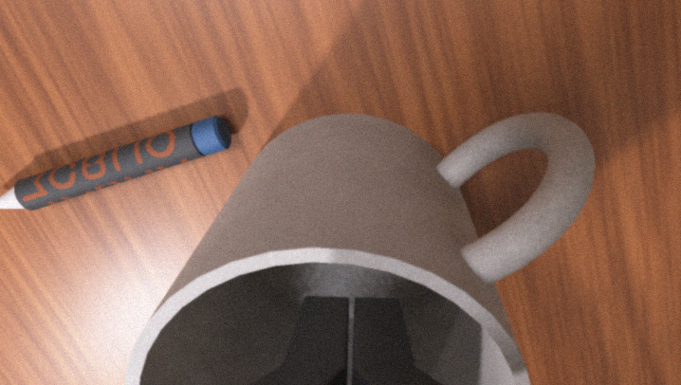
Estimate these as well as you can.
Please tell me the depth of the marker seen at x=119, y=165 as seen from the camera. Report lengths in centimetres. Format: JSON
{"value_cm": 18.0}
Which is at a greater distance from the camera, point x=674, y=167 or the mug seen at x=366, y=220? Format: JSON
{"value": "point x=674, y=167"}
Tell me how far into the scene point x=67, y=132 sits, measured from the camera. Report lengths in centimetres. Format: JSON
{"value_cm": 18.9}
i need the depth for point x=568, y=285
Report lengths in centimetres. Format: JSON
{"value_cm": 20.1}
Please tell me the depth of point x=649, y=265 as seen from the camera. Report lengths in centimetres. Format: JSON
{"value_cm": 19.5}
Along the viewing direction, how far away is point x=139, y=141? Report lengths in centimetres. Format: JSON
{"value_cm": 18.0}
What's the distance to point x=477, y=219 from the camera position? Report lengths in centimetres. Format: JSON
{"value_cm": 19.2}
